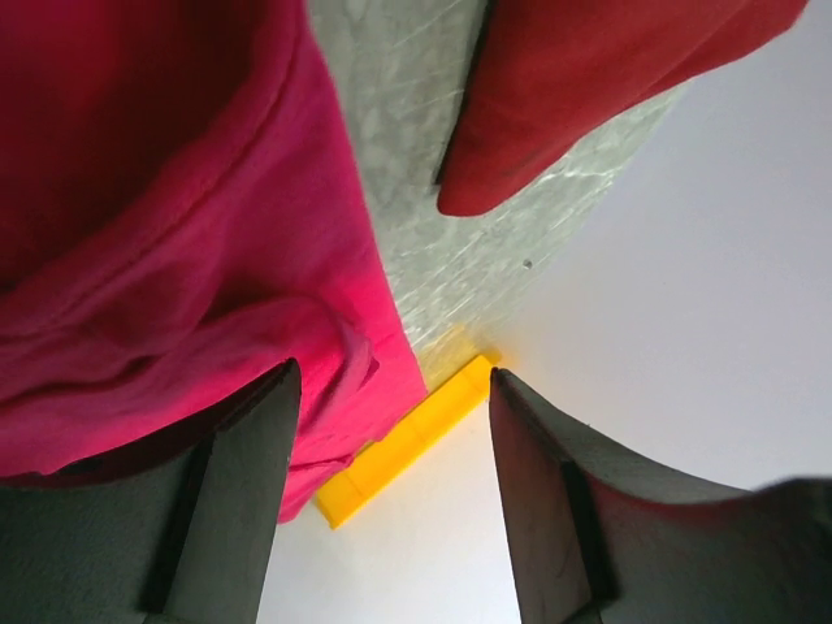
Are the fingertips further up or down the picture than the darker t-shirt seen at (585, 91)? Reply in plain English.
In the picture, the fingertips appear further down.
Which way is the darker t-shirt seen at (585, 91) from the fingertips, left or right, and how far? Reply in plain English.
Maybe 2.0 in to the right.
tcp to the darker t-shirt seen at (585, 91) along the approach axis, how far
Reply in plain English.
2.1 in forward.
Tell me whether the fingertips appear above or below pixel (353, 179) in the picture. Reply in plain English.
In the picture, the fingertips are below pixel (353, 179).
